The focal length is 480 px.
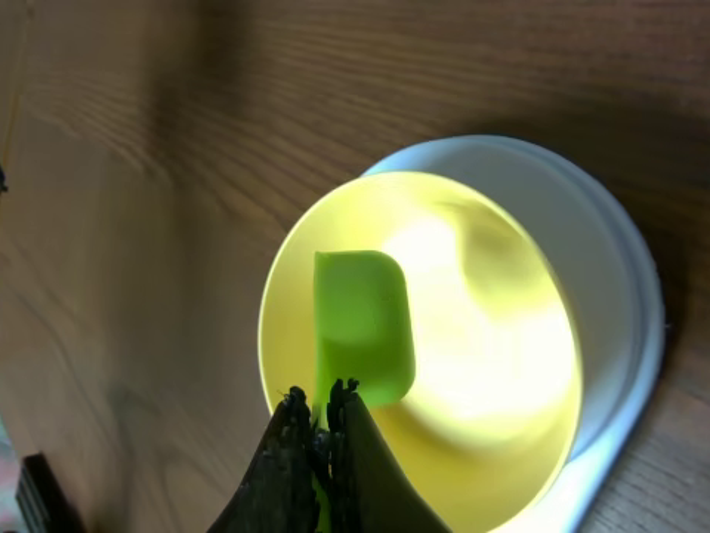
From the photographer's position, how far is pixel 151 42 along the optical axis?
0.43m

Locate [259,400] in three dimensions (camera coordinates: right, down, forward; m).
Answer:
(-0.065, 0.090, 0.318)

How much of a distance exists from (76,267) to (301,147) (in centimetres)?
36.1

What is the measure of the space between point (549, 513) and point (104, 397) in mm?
423

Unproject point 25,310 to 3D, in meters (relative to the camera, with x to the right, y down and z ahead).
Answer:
(-0.454, 0.060, 0.616)

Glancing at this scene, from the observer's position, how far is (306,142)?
30.2cm

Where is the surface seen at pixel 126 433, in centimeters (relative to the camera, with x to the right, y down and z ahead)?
(-21.4, 15.6, 42.8)

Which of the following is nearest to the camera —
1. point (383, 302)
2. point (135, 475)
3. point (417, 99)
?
point (383, 302)

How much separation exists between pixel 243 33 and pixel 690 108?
28.4cm

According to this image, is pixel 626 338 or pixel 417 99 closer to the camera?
pixel 626 338

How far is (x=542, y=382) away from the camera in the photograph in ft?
0.55

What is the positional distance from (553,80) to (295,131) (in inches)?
6.16

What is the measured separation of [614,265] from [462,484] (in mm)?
89

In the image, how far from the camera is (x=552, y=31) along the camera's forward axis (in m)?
0.21

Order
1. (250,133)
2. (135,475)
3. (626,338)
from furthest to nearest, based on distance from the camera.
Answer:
(135,475), (250,133), (626,338)

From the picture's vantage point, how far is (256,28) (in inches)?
13.26

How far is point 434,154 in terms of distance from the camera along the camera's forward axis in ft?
0.67

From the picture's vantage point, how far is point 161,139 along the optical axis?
1.351 ft

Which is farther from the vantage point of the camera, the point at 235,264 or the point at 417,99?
the point at 235,264

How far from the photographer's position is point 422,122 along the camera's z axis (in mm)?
252

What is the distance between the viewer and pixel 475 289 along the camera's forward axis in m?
0.18

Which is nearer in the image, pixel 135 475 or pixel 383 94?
pixel 383 94

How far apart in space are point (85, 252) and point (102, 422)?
7.25 inches
